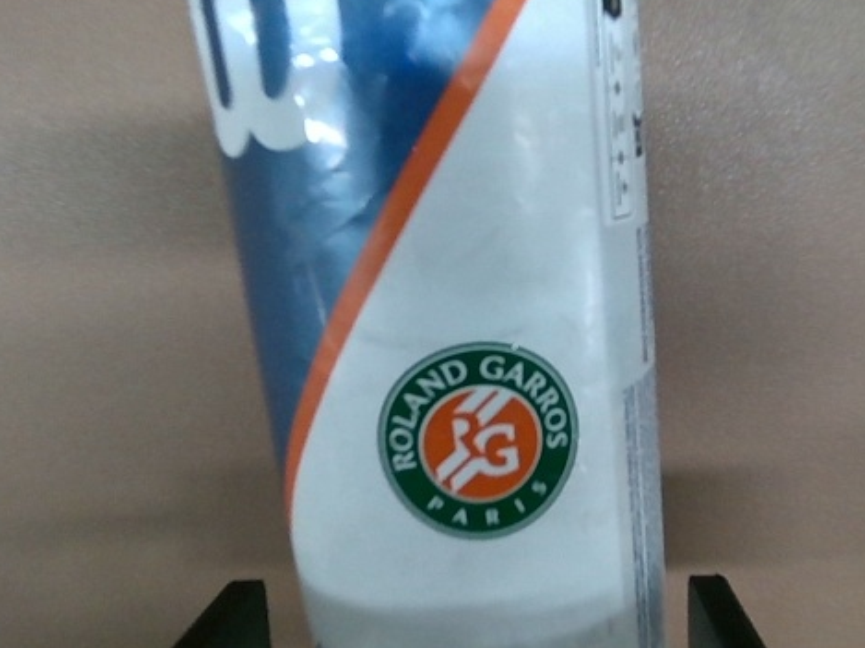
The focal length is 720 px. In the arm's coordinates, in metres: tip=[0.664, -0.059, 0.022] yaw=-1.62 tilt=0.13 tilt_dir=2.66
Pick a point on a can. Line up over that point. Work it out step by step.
Can: pixel (447, 346)
Spot straight below the gripper: (479, 589)
Gap right in the picture ≈ 0.003 m
Gap up in the picture ≈ 0.070 m
Picture right, in the arm's axes = (cos(yaw), sin(yaw)) = (cos(-1.62), sin(-1.62)) = (-0.049, -0.999)
Picture up, in the arm's axes = (-sin(yaw), cos(yaw)) = (0.999, -0.049)
Move = gap right × picture right + gap up × picture up = 0.003 × (-0.049, -0.999) + 0.070 × (0.999, -0.049) = (0.070, -0.006) m
Goal = tip + move = (0.664, -0.059) + (0.070, -0.006) = (0.734, -0.065) m
Distance to move = √(0.070² + (-0.006)²) = 0.070 m
Lined up before the move (within 0.02 m)? 0.070 ≥ 0.02, so no
